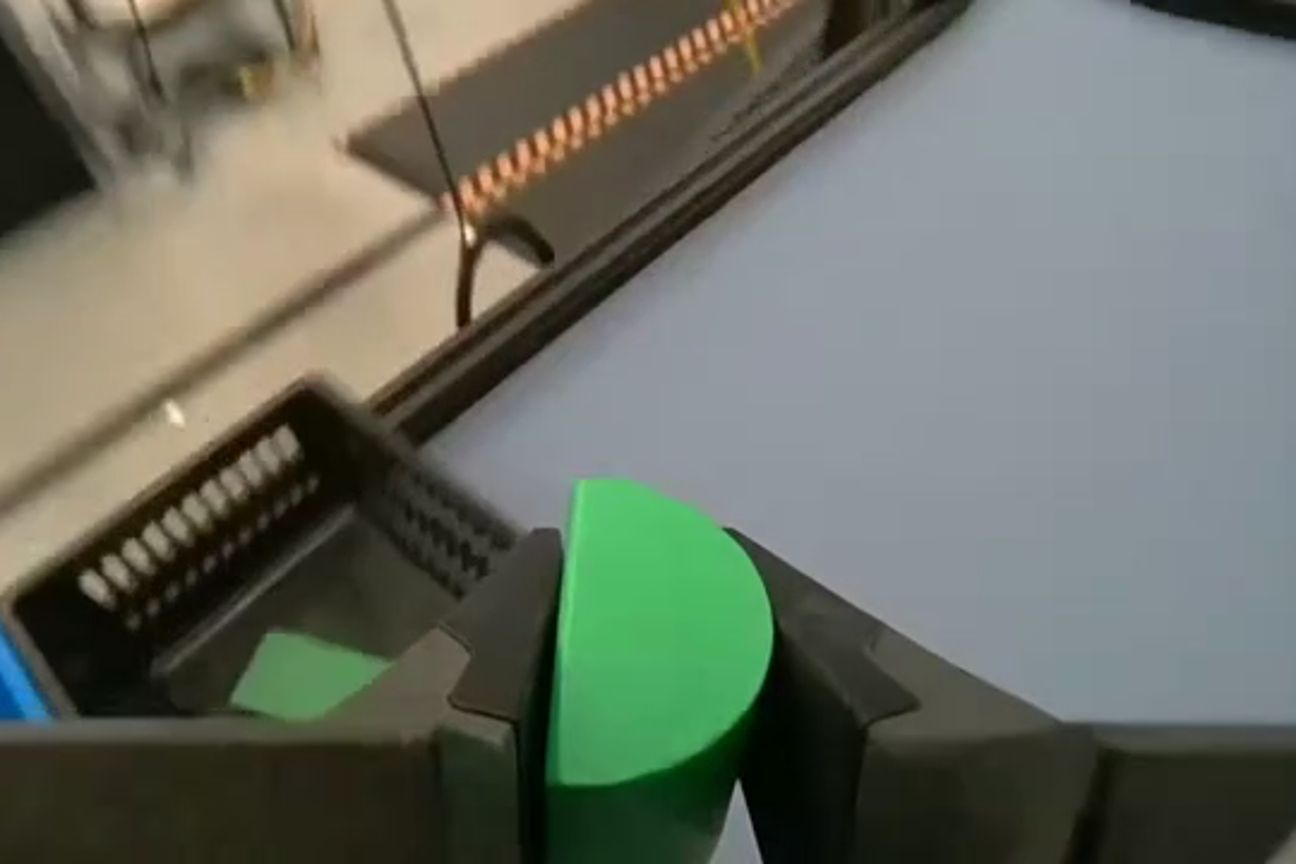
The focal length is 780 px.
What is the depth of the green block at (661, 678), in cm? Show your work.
Physical span ≈ 2.0 cm
Opposite edges: (552, 668), (765, 689)
Span in pixels = √((765 - 552)² + (689 - 668)²) = 214 px
Depth = focal length × physical span / span in pixels = 780 × 2.0 / 214 = 7.3 cm
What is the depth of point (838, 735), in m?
0.063
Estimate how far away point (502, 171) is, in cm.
175.4
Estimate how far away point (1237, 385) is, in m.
0.277
